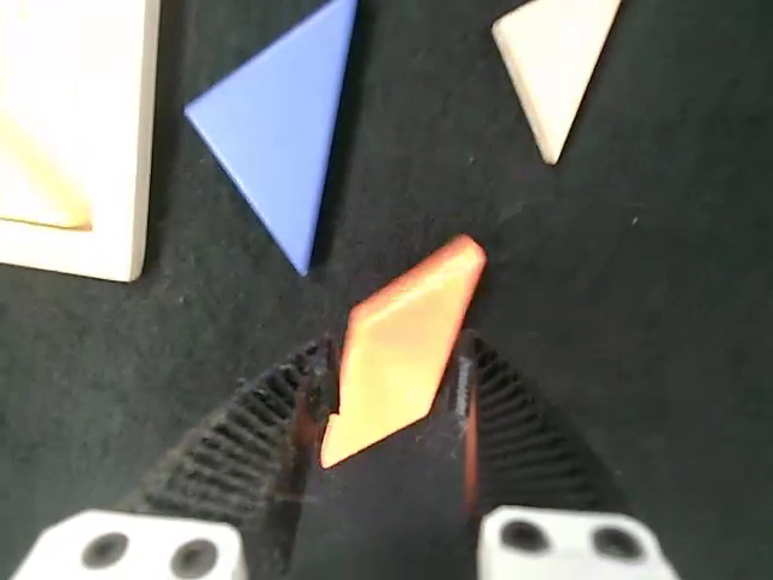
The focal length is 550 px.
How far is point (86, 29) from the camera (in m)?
0.13
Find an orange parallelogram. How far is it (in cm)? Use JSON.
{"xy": [404, 329], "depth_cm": 13.6}
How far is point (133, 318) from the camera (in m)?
0.15
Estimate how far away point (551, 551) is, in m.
0.07
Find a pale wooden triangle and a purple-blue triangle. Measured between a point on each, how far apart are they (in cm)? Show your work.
Pale wooden triangle: pixel (551, 41), depth ~ 12.7 cm
Purple-blue triangle: pixel (267, 120), depth ~ 12.9 cm
Difference in the image plane ~ 6.8 cm
Depth difference = 12.9 - 12.7 = 0.2 cm
Total distance = sqrt(difference in the image plane**2 + depth difference**2) = sqrt(6.8**2 + 0.2**2) = 6.8 cm
